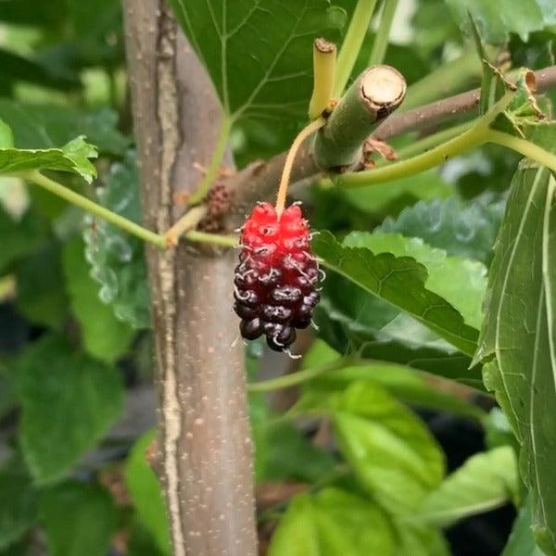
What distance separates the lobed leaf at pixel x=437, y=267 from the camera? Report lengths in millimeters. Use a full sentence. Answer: The distance from the camera to the lobed leaf at pixel x=437, y=267 comes out to 268 millimeters.
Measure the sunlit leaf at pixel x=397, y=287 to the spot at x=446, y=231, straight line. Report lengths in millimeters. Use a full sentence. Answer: The spot at x=446, y=231 lies at a distance from the sunlit leaf at pixel x=397, y=287 of about 84 millimeters.
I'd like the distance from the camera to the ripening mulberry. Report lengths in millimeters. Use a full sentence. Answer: The range from the camera to the ripening mulberry is 208 millimeters.
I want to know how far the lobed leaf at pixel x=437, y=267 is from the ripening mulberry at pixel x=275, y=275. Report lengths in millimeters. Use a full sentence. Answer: The 3D distance between the lobed leaf at pixel x=437, y=267 and the ripening mulberry at pixel x=275, y=275 comes to 68 millimeters.
